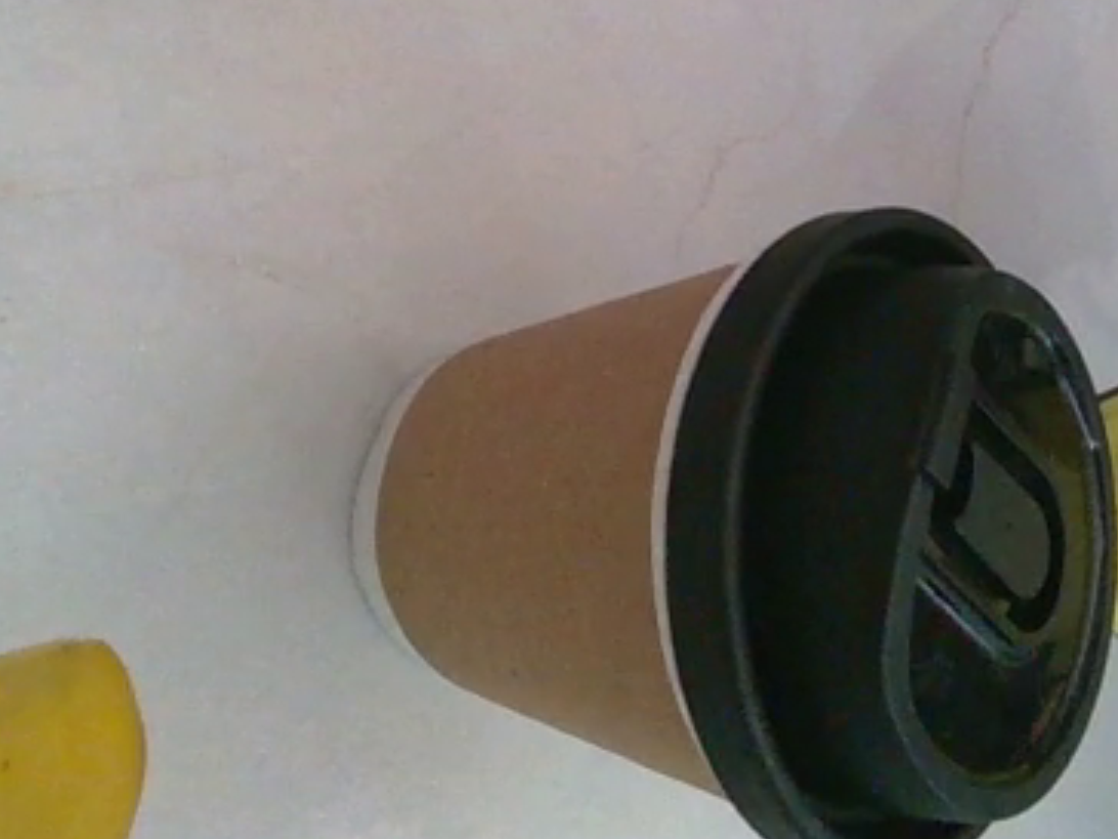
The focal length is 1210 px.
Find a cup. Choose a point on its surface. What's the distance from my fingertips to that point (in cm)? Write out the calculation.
Where the fingertips would meet: at (697, 700), depth ≈ 9.4 cm
Cup: at (760, 527), depth ≈ 13.8 cm
Ahead = object depth - fingertip depth = 13.8 - 9.4 = 4.4 cm
Right of the fingertips ≈ 0.8 cm
Down from the fingertips ≈ -0.3 cm
Straight-line distance = √(ahead² + right² + down²) = √(4.4² + 0.8² + (-0.3)²) = 4.5 cm
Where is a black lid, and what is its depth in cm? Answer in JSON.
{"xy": [892, 474], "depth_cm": 13.2}
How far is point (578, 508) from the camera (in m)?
0.15
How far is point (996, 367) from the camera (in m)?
0.15
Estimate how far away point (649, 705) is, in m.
0.15
